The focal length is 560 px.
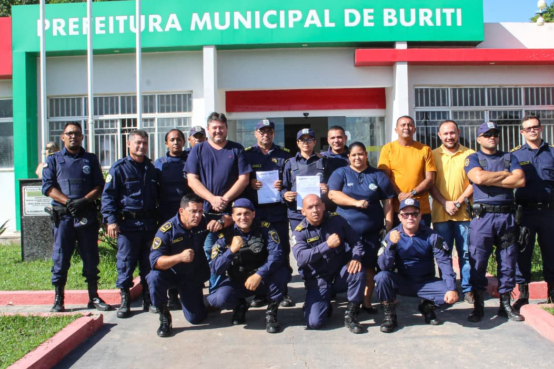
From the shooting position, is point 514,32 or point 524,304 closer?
point 524,304

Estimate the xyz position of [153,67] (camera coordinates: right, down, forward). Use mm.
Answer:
(-2842, -2721, 13128)

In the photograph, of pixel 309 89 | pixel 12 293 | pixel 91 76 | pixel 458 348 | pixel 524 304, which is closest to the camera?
pixel 458 348

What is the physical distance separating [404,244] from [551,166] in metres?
1.80

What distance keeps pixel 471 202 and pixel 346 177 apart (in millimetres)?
1395

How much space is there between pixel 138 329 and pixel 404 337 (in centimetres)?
248

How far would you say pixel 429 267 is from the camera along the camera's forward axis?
17.2 ft

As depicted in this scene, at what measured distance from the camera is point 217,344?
484 cm

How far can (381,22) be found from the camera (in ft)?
40.4

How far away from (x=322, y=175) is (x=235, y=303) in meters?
1.58

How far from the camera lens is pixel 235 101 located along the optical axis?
13.5 m

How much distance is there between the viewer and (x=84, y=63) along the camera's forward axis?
13276 millimetres

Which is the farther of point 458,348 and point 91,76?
point 91,76

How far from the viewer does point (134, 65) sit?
1323 centimetres

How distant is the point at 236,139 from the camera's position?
13.7m

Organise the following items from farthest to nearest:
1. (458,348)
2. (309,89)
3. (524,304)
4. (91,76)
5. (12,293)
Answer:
(309,89) > (91,76) > (12,293) > (524,304) > (458,348)

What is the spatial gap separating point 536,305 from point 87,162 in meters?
4.79

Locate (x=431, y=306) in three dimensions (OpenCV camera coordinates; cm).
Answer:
(146, 116, 520)

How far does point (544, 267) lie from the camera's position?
5.72 m

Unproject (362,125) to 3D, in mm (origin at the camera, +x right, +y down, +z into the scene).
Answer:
(2093, -1441, 13549)

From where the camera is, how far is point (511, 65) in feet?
41.5

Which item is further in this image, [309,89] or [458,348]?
[309,89]

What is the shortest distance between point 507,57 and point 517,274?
7847 millimetres
